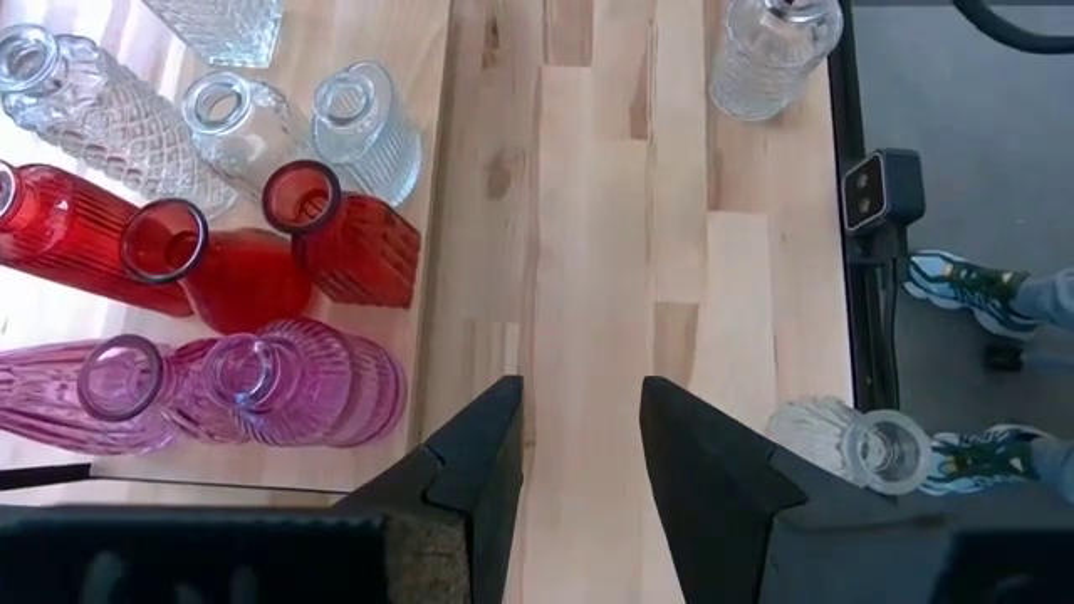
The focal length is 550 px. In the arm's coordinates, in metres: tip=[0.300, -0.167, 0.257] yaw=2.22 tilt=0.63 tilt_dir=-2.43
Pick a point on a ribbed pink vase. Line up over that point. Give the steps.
Ribbed pink vase: pixel (304, 380)
Where the gripper would land: (576, 445)
Error right in the image ≈ -0.119 m
Error up in the image ≈ 0.022 m
Image right, in the arm's axes = (cos(yaw), sin(yaw)) = (cos(2.22), sin(2.22)) = (-0.605, 0.797)
Image up, in the arm's axes = (-sin(yaw), cos(yaw)) = (-0.797, -0.605)
Move = error right * image right + error up * image up = -0.119 * (-0.605, 0.797) + 0.022 * (-0.797, -0.605) = (0.054, -0.108) m
Goal = tip + move = (0.300, -0.167) + (0.054, -0.108) = (0.354, -0.275) m
Distance to move = sqrt(0.054^2 + (-0.108)^2) = 0.121 m
Lined up already (within 0.02 m)? 0.121 >= 0.02, so no
